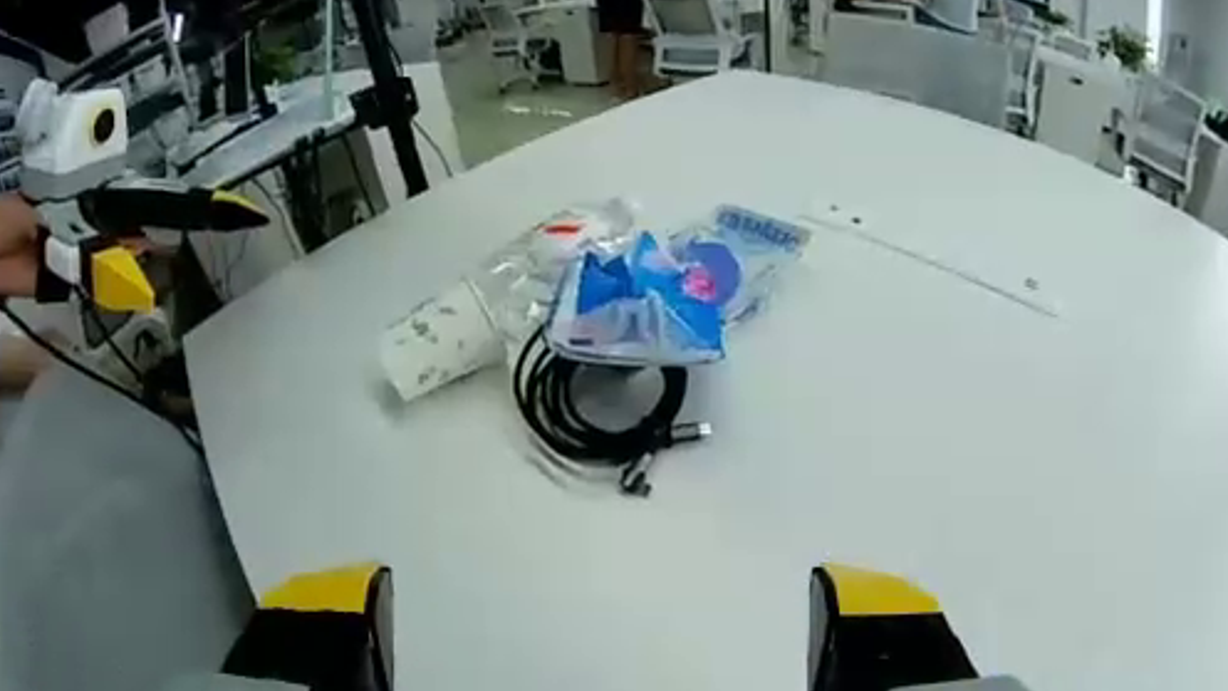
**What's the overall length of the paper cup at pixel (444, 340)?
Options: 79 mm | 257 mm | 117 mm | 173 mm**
79 mm

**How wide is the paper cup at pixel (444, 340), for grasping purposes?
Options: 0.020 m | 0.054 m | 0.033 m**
0.054 m

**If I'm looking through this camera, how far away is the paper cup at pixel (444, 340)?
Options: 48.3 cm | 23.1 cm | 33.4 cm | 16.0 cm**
33.4 cm

